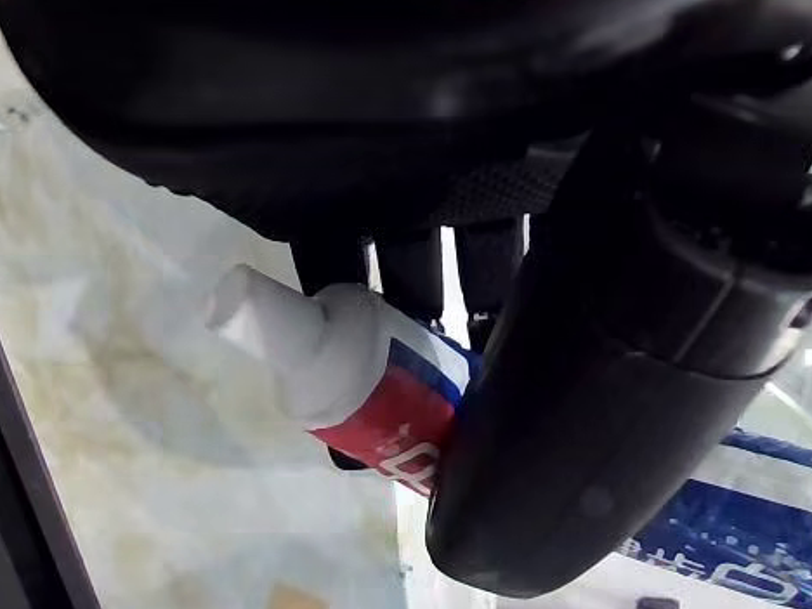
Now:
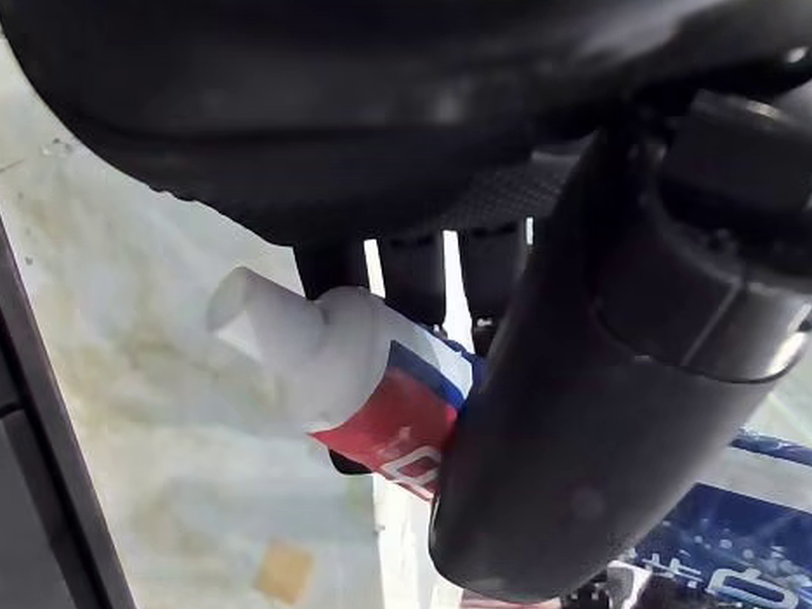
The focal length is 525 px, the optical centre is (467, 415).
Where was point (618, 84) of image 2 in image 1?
on the gripper
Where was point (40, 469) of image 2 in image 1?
[11, 506]
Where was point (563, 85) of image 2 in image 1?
on the gripper
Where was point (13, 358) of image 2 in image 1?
out of view
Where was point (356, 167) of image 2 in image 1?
on the gripper
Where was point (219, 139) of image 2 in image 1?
on the gripper
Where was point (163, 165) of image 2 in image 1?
on the gripper
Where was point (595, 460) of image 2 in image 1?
on the gripper
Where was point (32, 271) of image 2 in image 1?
out of view
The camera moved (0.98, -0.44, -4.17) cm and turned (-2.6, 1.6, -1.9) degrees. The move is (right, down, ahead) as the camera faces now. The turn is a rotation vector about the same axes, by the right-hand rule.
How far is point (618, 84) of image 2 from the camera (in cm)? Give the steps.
Match in image 1: it moves with the camera, so can't triangulate
Estimated depth ≈ 4.3 cm
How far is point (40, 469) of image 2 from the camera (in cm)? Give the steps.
Match in image 1: (11, 506)
Lens distortion: small
With the camera's turn undone = (11, 506) rotated by (2.6, -1.6, 1.9) degrees = (-15, 468)
Disparity in x = -15 - 40 = -55 px
Pixels from centre = -15 - 467 = -482 px
Depth = (focal length * move right - pixels from centre * move ahead) / disparity = (525 * 0.98 - (-482) * (-4.17)) / (-55) = (514.5 - 2009.94) / (-55) = -1495.44 / (-55) = 27.2 cm
